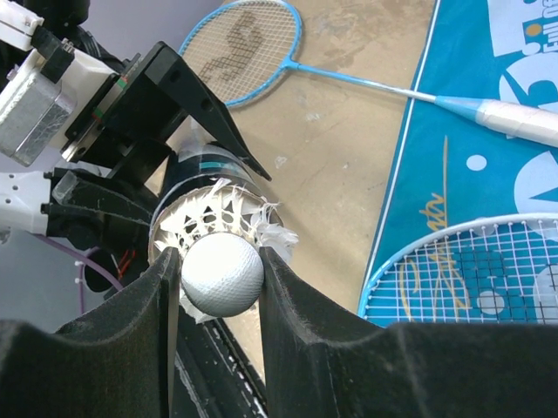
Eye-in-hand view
> Estimate how far from the lens the white racket handle is. Give it in millimetres. No need to be exact.
Roughly 310 mm.
> Which direction, left or right, aligns the end effector with the white racket handle?
Right.
> How far does the arm still need to advance before the fingertips are even with the white feather shuttlecock at pixel (x=218, y=209) in millimetres? No need to be exact.
Roughly 19 mm.
